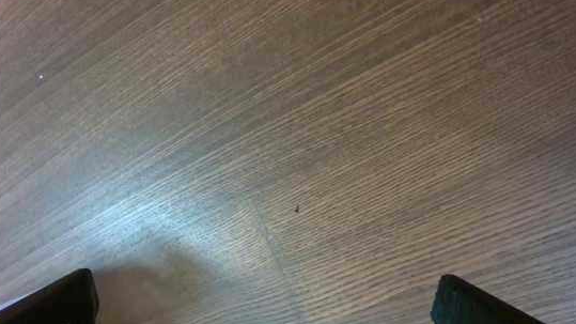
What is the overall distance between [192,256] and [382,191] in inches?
5.92

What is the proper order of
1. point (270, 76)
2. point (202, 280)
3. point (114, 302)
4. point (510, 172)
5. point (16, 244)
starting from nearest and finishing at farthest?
point (510, 172) → point (270, 76) → point (202, 280) → point (114, 302) → point (16, 244)

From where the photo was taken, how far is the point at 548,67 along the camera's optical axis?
0.203 m

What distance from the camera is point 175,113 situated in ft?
0.872

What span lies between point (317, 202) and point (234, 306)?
10.3 cm

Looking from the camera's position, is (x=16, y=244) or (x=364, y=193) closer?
(x=364, y=193)

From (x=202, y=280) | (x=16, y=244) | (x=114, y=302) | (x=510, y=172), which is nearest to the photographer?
(x=510, y=172)

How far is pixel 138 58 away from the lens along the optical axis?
0.272 meters

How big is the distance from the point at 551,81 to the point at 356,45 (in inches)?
4.45

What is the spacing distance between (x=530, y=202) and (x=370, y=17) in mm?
148

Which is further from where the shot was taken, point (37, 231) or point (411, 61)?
point (37, 231)

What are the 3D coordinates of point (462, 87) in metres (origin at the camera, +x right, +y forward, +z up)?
(0.106, 0.214, 0.045)

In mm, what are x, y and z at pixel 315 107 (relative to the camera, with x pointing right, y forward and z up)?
(19, 238, 37)

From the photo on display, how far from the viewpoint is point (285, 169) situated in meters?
0.245

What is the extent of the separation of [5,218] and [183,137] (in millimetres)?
211

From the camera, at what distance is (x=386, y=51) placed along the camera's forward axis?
22.5cm

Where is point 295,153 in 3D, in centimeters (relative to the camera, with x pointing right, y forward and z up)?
(0.5, 24.2, 0.6)

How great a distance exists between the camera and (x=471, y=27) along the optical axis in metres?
0.212

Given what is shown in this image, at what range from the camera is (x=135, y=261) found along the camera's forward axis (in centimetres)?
28.1

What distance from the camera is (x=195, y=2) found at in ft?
0.845

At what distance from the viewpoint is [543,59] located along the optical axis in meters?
0.203

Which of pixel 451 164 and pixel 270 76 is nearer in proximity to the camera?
pixel 451 164

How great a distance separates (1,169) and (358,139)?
1.094ft
